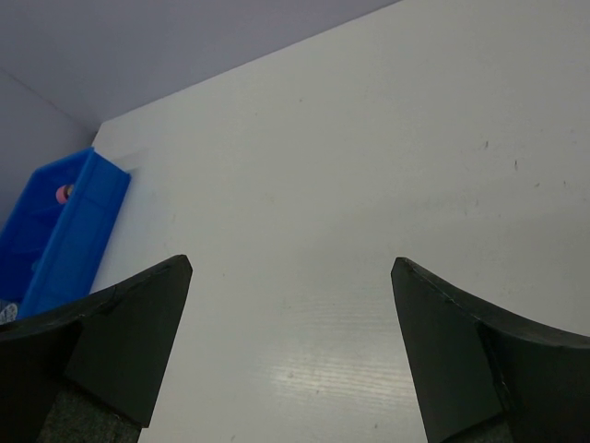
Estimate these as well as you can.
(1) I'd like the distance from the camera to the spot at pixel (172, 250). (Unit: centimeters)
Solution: It's 52 centimeters away.
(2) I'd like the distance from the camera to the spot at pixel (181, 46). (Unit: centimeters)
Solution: It's 66 centimeters away.
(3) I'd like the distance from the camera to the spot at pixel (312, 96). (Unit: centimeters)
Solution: It's 53 centimeters away.
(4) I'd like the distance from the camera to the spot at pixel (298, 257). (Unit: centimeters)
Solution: It's 41 centimeters away.
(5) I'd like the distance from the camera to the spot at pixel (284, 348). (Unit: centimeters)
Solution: It's 37 centimeters away.
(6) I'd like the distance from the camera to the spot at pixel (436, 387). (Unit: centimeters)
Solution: It's 10 centimeters away.
